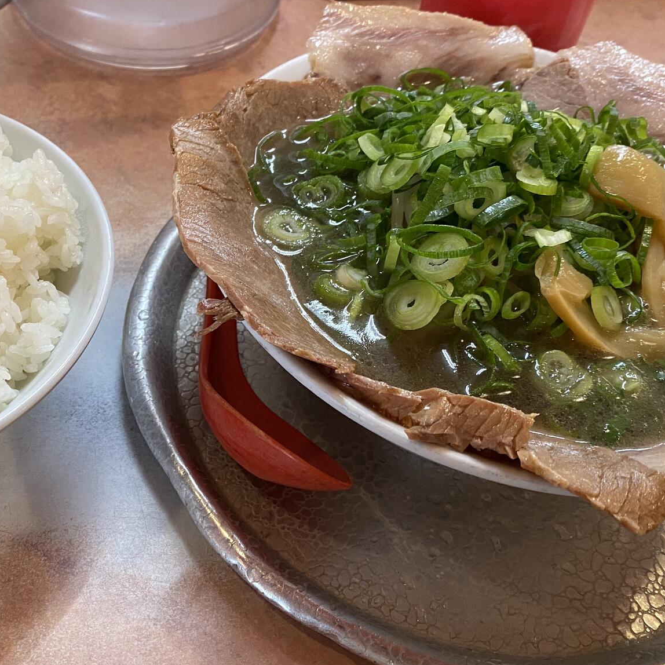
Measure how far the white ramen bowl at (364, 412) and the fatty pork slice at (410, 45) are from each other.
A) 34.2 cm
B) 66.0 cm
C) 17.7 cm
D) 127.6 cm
C
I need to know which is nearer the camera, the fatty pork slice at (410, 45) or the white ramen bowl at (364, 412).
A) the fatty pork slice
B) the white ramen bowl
B
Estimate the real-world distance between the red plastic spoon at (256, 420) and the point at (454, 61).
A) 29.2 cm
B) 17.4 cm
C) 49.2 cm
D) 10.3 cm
B
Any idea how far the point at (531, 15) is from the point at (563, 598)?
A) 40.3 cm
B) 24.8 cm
B
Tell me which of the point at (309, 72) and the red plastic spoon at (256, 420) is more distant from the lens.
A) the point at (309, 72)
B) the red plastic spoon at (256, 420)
A
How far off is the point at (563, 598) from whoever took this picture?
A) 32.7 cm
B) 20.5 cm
A
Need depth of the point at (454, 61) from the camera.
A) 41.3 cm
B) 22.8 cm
A
